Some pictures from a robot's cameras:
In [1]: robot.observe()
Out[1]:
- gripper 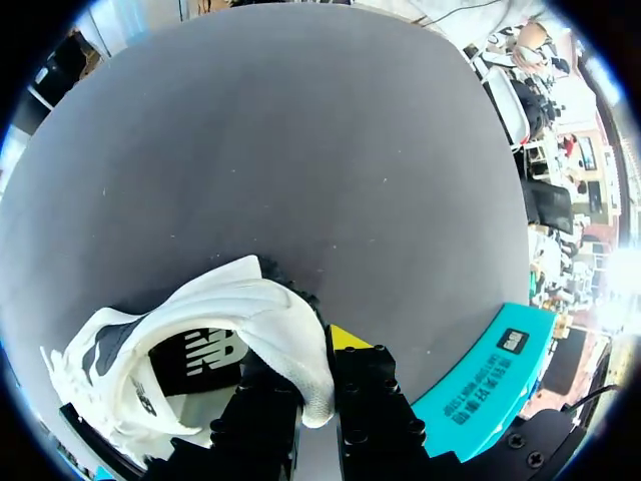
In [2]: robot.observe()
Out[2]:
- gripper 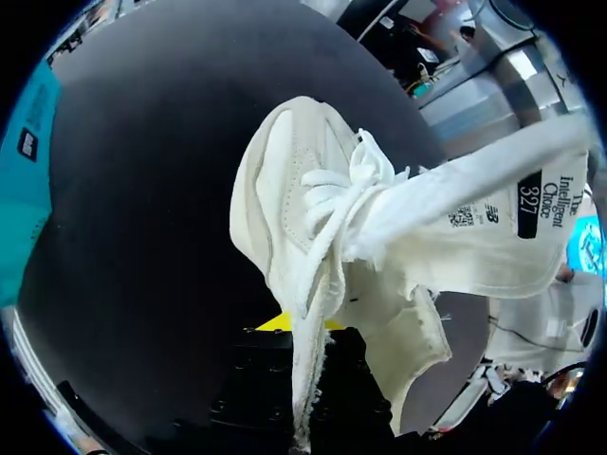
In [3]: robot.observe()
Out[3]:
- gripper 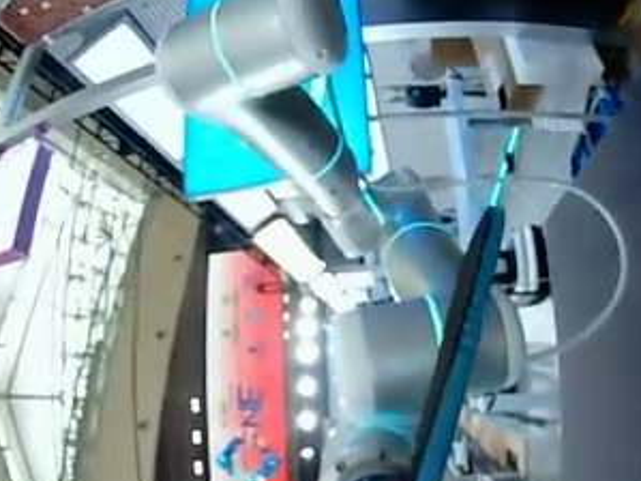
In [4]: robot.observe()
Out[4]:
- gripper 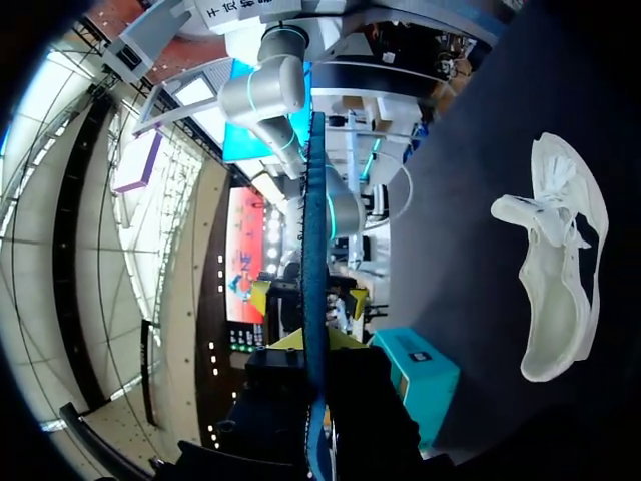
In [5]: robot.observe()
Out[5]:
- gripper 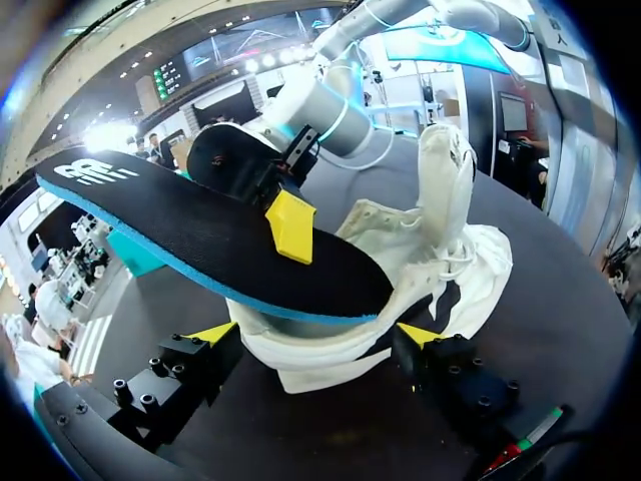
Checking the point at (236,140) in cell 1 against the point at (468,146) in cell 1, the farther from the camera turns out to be the point at (468,146) in cell 1.
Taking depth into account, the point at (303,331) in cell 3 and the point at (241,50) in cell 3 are six hundred fifty-five centimetres apart.
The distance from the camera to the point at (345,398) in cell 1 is six centimetres.
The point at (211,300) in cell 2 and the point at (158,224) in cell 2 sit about nine centimetres from each other.
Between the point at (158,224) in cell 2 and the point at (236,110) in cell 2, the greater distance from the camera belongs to the point at (236,110) in cell 2.
